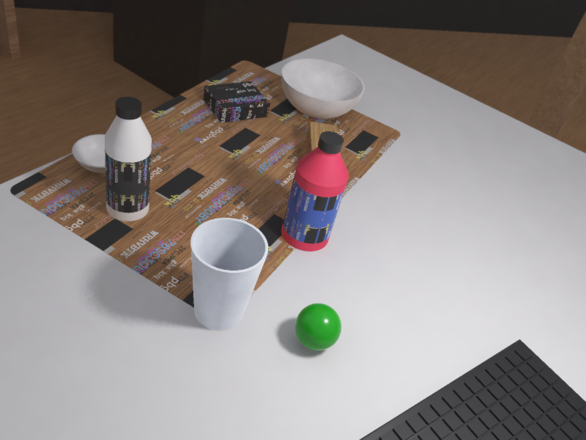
Roughly how much farther back than the bottle seen at column 127, row 162 is the box seen at column 236, row 101 (inches)?
=> 11
Roughly how much farther back than the ball seen at column 318, row 326 is the spot at column 480, row 213 (inches)?
=> 12
Roughly how much farther back than the spot at column 151, row 171 is the spot at column 151, row 104 (inches)?
=> 67
